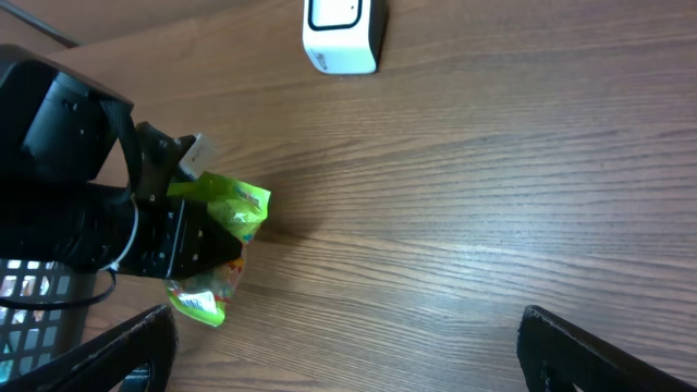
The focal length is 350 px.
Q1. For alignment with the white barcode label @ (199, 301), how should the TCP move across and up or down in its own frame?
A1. left by 0.129 m, down by 0.143 m

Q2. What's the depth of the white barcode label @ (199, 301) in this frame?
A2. 0.309 m

